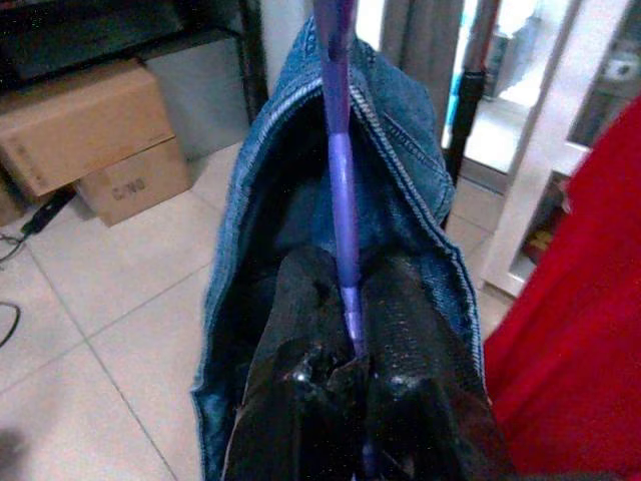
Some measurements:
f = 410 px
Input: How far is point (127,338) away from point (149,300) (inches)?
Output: about 4.5 in
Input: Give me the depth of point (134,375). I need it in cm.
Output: about 92.1 cm
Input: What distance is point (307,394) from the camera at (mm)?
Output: about 59 mm
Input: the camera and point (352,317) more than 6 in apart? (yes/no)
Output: no
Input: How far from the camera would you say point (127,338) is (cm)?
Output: about 98.7 cm
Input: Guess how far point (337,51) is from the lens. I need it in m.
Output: about 0.072 m
